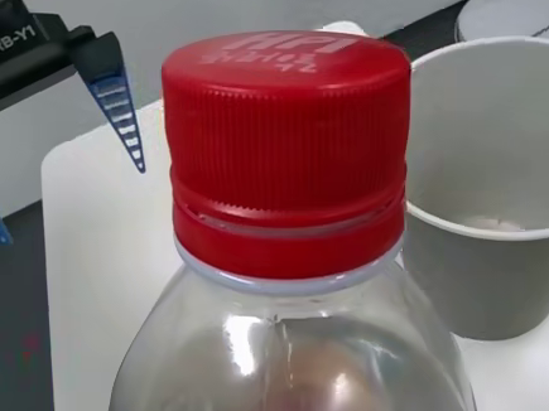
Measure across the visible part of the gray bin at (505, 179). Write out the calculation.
Physical span ≈ 28.4 cm
Edges: (499, 339), (513, 37)
Apparent span = √((513 - 499)² + (339 - 37)²) = 302 px
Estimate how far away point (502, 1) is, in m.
1.975
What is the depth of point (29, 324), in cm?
160.0
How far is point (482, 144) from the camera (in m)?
0.508
